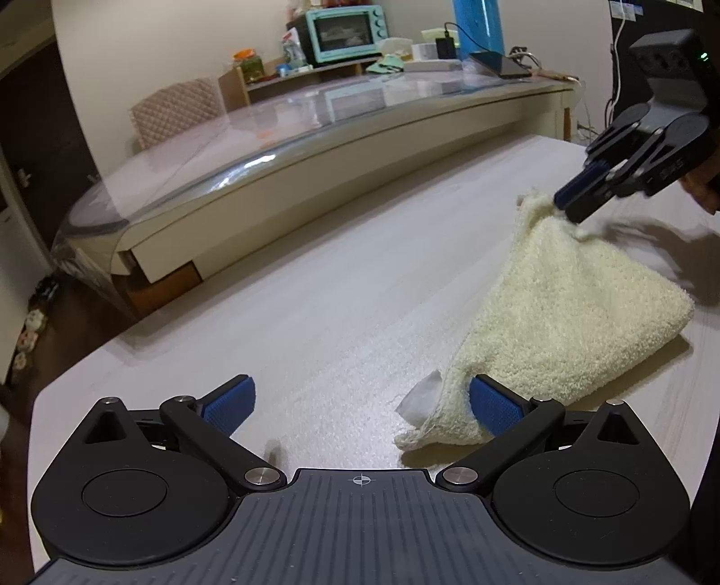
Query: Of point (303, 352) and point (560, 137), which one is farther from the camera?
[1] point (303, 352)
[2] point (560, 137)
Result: 2
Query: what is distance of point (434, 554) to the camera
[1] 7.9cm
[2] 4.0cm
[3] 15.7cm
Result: 2
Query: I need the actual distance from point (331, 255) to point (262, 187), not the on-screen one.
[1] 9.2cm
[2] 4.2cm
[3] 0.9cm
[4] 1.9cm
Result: 1
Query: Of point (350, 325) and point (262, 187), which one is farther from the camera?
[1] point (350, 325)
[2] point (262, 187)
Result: 2
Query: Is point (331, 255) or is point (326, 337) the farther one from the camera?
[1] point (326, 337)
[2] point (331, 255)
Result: 2
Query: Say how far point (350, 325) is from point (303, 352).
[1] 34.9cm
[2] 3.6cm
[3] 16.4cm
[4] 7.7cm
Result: 2
